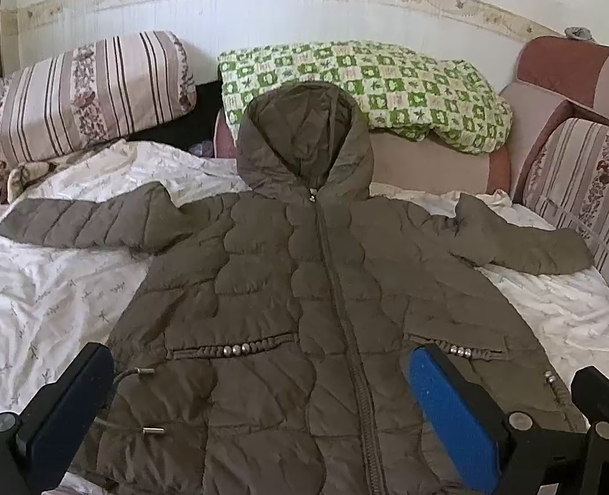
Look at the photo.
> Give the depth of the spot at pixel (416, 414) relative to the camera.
0.290 meters
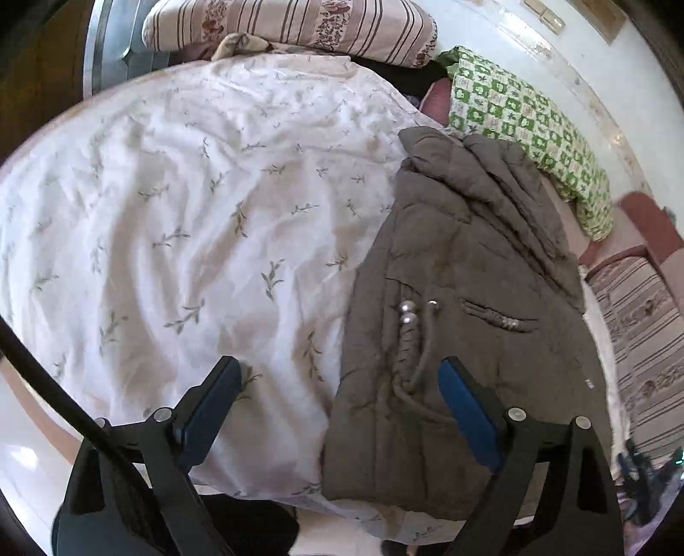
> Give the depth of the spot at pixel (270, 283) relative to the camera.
0.146 meters
